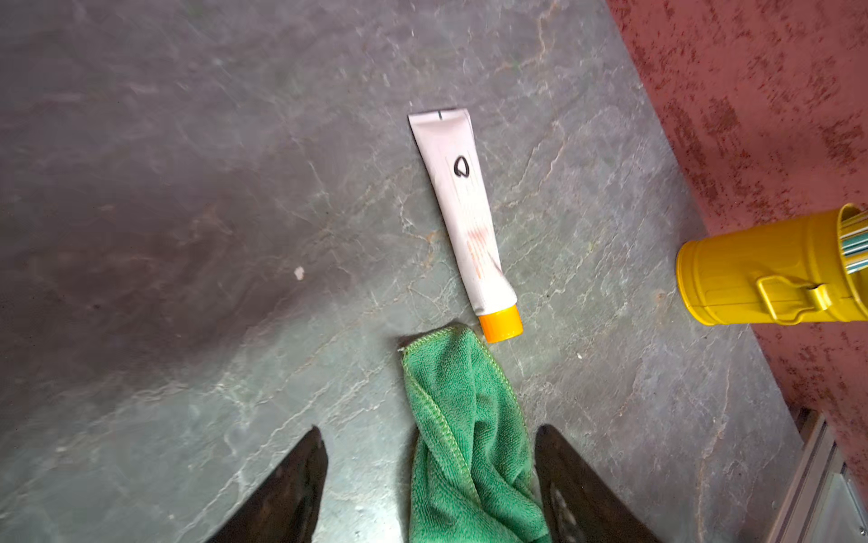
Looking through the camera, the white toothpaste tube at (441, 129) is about 24 cm away.
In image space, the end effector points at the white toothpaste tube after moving up.
